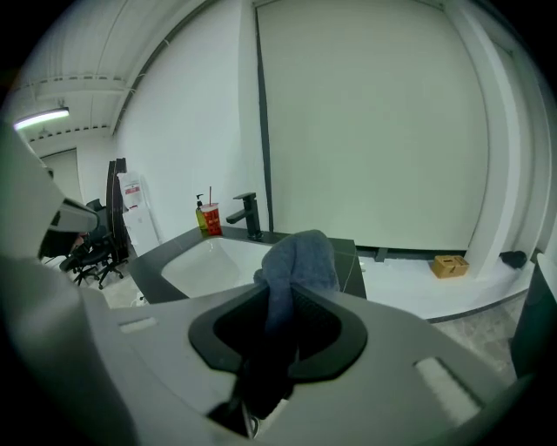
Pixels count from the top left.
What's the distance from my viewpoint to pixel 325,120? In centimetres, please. 59.1 cm, roughly.
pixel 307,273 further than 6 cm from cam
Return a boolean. True
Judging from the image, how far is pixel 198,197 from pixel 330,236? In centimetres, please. Around 78.8 cm.
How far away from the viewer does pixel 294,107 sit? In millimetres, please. Pixel 294,107 sits about 617 mm away.
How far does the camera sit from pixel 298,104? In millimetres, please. I'd estimate 603 mm.
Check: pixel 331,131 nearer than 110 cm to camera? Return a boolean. True
